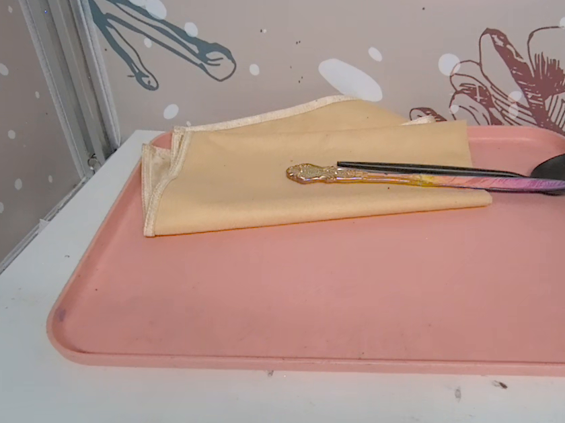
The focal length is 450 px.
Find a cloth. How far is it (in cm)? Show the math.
Pixel: (214, 185)
Edges: (142, 175), (468, 145)
Span in the image = √((468 − 142)² + (175 − 145)²) = 327 px
Real span ≈ 27.6 cm
Depth = focal length × real span / span in the image = 450 × 27.6 / 327 = 38.0 cm
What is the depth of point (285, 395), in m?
0.236
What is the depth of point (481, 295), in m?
0.281
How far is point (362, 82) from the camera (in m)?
0.436
